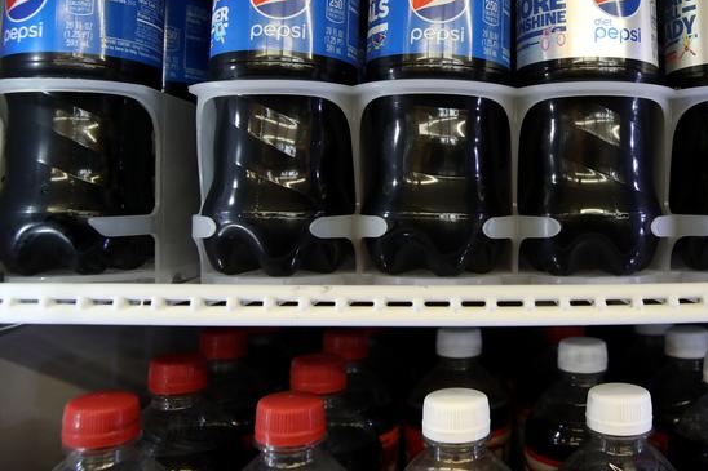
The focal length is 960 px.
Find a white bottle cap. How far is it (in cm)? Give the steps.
Pixel: (619, 409)
Edge pixels: (587, 404), (653, 414)
Size in the image = √((653 - 587)² + (414 - 404)²) = 67 px
True size ≈ 2.8 cm
Distance = focal length × true size / size in the image = 960 × 2.8 / 67 = 40.1 cm
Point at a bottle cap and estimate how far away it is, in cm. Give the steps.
Pixel: (100, 420)
Edge pixels: (61, 430), (138, 410)
Size in the image = √((138 - 61)² + (430 - 410)²) = 80 px
True size ≈ 3.2 cm
Distance = focal length × true size / size in the image = 960 × 3.2 / 80 = 38.4 cm
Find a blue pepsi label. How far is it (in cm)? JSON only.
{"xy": [286, 3], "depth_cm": 42.0}
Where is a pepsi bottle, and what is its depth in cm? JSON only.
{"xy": [283, 41], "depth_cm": 42.0}
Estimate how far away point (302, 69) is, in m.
0.426
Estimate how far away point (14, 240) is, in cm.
42.0
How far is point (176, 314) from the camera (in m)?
0.383
